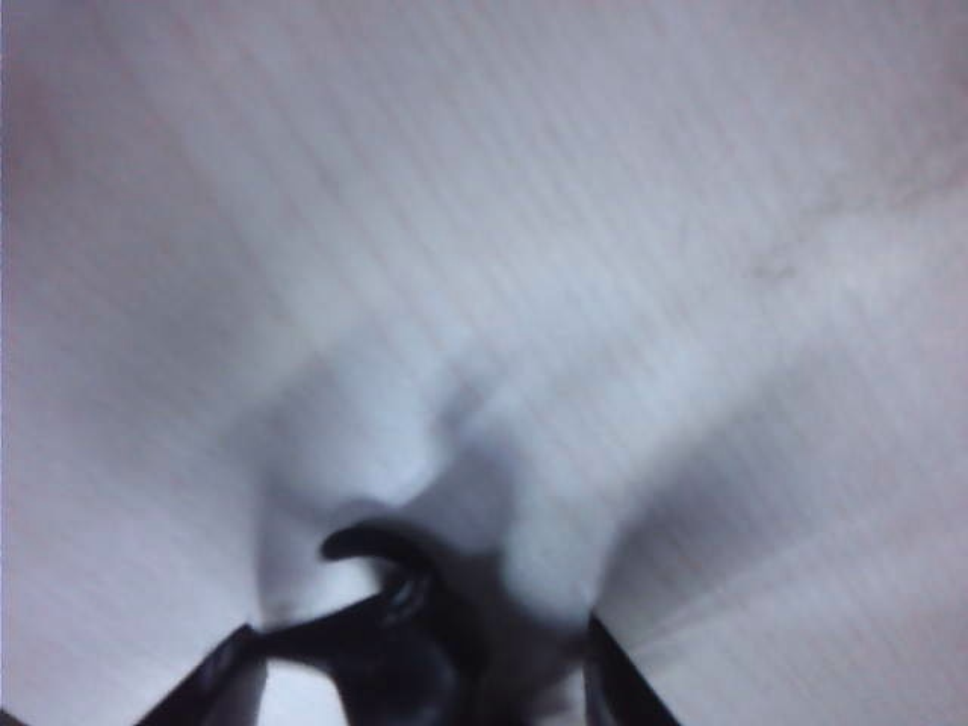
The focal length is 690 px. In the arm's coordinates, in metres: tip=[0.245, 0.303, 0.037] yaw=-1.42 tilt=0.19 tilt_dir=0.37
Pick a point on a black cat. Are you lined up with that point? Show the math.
Black cat: at (397, 636)
Spot straight below the gripper: (429, 622)
Error right in the picture: about -0.004 m
Error up in the picture: about -0.001 m
Picture right, in the arm's axes = (cos(yaw), sin(yaw)) = (cos(-1.42), sin(-1.42)) = (0.150, -0.989)
Picture up, in the arm's axes = (-sin(yaw), cos(yaw)) = (0.989, 0.150)
Move = error right * picture right + error up * picture up = -0.004 * (0.150, -0.989) + (-0.001) * (0.989, 0.150) = (-0.002, 0.004) m
New position = tip + move = (0.245, 0.303) + (-0.002, 0.004) = (0.243, 0.307) m
Length of the move = sqrt((-0.002)^2 + 0.004^2) = 0.004 m
Lined up (within 0.02 m)? 0.004 < 0.02, so yes
